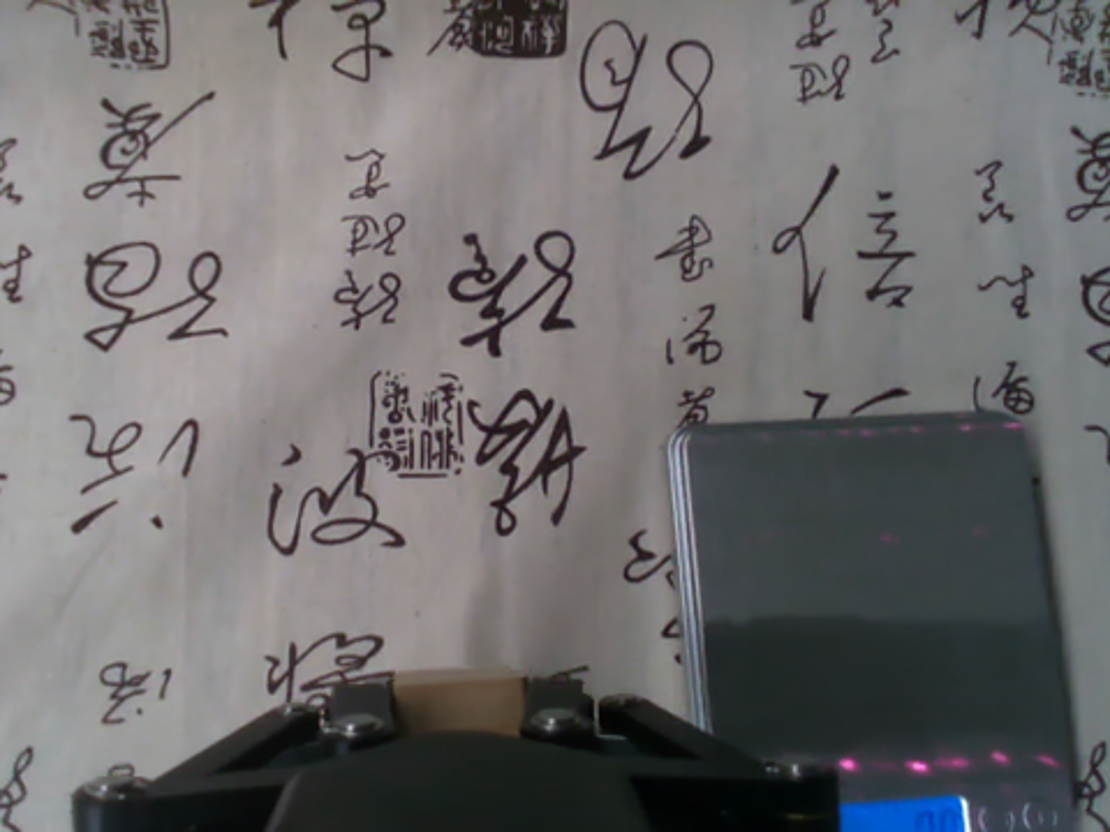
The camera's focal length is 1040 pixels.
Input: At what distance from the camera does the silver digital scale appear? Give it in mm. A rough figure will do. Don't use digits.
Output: Two hundred ninety-six millimetres.
